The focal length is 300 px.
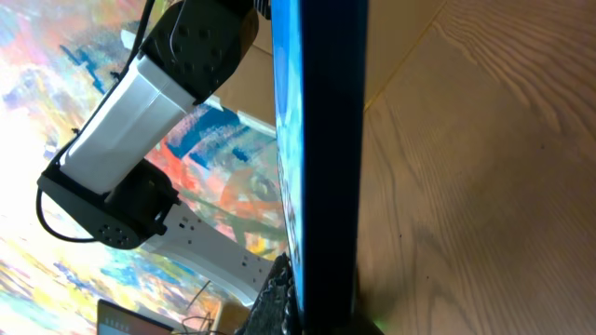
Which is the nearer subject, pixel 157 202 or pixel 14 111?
pixel 157 202

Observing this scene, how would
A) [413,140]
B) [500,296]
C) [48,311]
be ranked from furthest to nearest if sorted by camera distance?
[48,311] > [413,140] > [500,296]

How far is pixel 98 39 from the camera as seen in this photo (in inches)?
32.97

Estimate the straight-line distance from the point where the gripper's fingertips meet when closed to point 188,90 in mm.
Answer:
182

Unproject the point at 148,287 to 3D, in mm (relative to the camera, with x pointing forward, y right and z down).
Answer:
(1572, -768, 634)

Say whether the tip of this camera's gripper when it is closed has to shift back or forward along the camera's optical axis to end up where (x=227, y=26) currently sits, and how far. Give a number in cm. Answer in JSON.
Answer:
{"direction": "forward", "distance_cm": 10.3}

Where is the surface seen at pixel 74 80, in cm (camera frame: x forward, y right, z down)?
(90.4, -66.5, -25.9)

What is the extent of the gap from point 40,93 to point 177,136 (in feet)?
1.39

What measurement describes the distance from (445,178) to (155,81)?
410mm

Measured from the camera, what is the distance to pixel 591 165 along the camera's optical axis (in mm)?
278

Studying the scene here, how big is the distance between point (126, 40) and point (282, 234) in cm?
85.6

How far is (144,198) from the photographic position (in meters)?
0.35

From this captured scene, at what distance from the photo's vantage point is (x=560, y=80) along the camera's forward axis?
1.135 ft

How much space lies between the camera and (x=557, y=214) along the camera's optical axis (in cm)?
28.6

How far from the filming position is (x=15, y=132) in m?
1.02

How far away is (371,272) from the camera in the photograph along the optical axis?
0.53m

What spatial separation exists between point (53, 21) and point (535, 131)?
3.634ft

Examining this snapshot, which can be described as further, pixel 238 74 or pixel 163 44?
pixel 238 74

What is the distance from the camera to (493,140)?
0.40 meters

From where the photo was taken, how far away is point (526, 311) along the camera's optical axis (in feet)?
0.90

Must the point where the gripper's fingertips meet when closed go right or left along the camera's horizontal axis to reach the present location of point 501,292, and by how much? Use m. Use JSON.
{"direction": "right", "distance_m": 0.210}

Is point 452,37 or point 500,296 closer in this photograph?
point 500,296

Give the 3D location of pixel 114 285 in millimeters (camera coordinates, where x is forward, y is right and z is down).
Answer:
(1593, -964, 634)

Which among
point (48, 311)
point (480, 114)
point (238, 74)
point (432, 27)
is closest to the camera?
point (480, 114)

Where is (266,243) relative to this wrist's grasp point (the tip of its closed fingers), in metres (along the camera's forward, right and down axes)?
(1.173, -0.119, 0.289)

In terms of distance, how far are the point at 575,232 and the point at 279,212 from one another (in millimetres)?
959

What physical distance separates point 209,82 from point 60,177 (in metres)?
0.19
